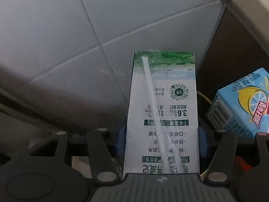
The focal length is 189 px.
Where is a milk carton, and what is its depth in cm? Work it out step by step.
Pixel: (163, 116)
Edge pixels: (128, 113), (197, 112)
Size in pixels = sqrt((197 - 128)^2 + (113 - 112)^2) = 69 px
Actual size ≈ 4.9 cm
Distance from the camera = focal length * actual size / size in pixels = 189 * 4.9 / 69 = 13.4 cm
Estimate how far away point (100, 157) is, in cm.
7.1
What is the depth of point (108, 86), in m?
0.333
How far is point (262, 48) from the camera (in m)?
0.258
